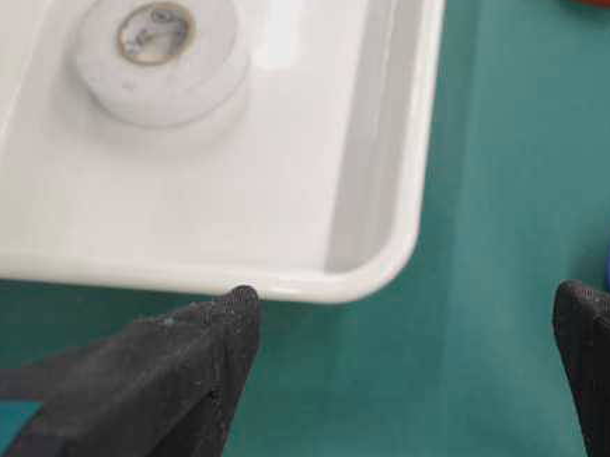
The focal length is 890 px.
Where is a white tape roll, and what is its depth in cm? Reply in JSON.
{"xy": [160, 48], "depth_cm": 40.3}
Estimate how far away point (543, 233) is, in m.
0.372
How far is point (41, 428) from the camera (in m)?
0.093
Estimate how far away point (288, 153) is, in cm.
39.6
